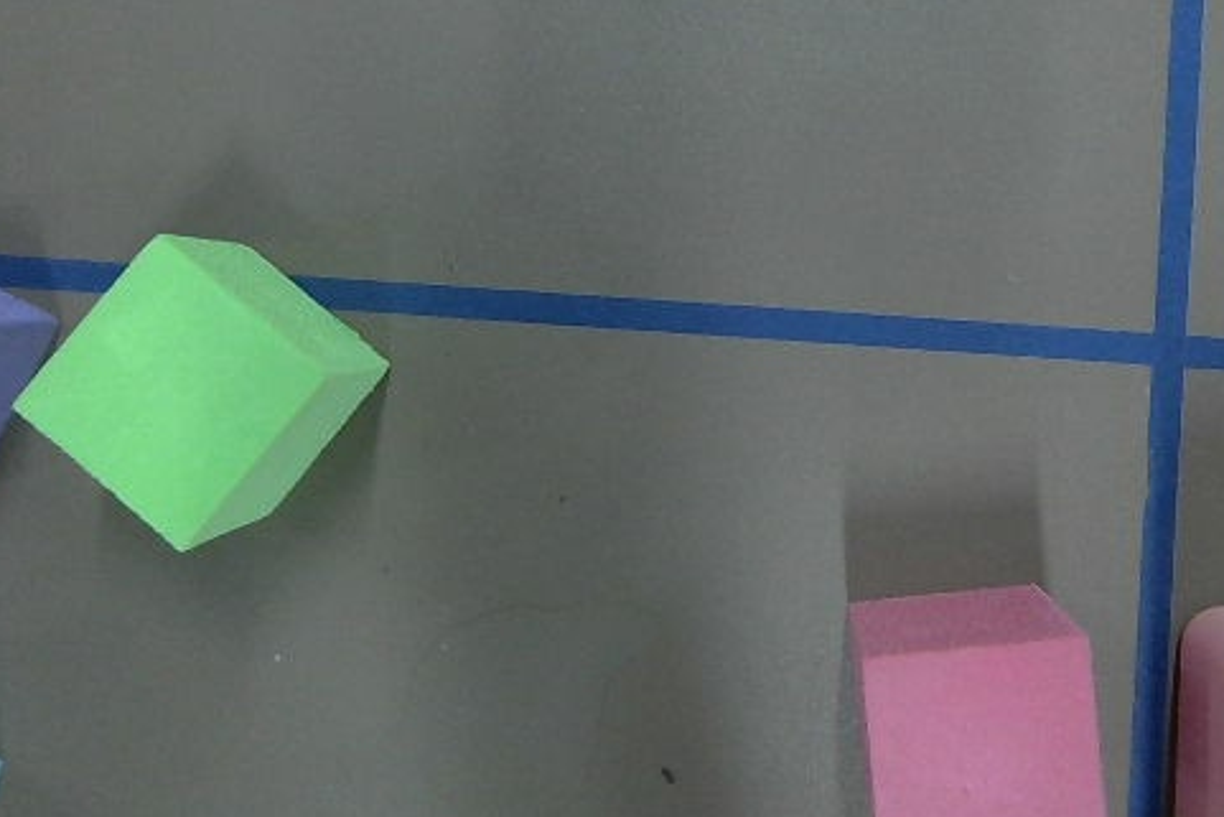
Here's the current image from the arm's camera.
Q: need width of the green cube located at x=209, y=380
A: It's about 7.7 cm across.
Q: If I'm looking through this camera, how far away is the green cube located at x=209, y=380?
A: About 31.2 cm.
